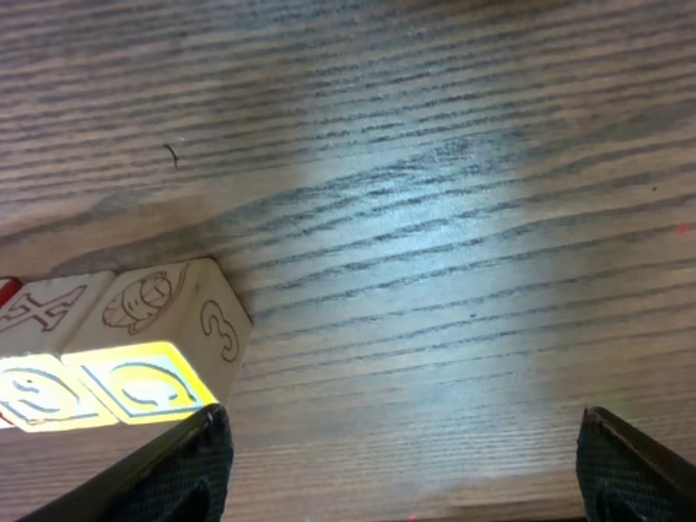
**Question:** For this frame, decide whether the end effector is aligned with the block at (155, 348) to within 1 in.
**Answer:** No

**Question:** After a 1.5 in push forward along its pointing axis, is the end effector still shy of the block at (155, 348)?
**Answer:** No

